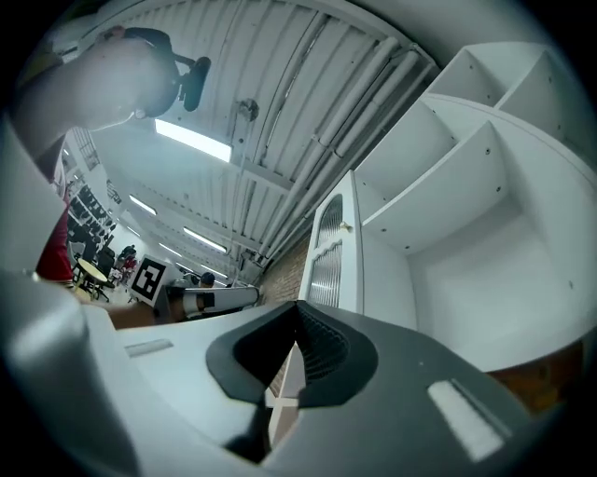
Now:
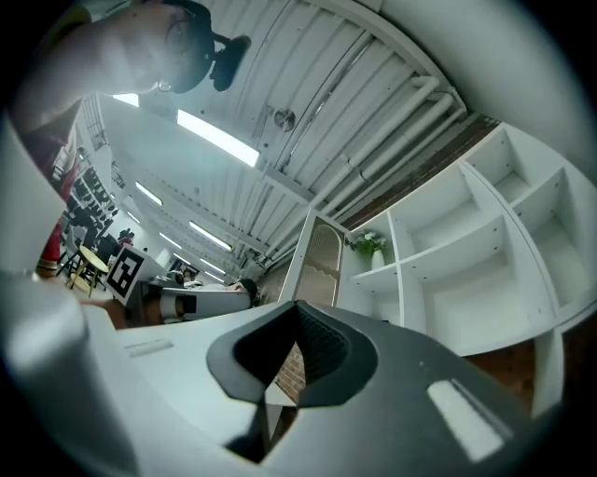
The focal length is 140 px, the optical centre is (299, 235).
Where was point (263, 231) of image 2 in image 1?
[255, 229]
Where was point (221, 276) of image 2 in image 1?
[224, 280]
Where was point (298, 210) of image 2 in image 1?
[283, 202]
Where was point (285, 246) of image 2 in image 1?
[276, 241]
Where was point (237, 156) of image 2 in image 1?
[216, 155]
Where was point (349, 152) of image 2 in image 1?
[321, 132]
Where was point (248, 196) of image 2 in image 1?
[234, 195]
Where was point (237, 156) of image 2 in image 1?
[216, 156]
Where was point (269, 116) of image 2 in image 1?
[238, 112]
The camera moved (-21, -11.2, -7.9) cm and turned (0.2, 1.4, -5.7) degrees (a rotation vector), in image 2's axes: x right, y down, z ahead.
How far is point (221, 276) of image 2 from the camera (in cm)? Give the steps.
In image 1: (224, 280)
Lens distortion: too large to triangulate
Estimated depth ≈ 470.1 cm
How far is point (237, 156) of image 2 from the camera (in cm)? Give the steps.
In image 1: (216, 156)
Lens distortion: too large to triangulate
Estimated depth ≈ 129.8 cm
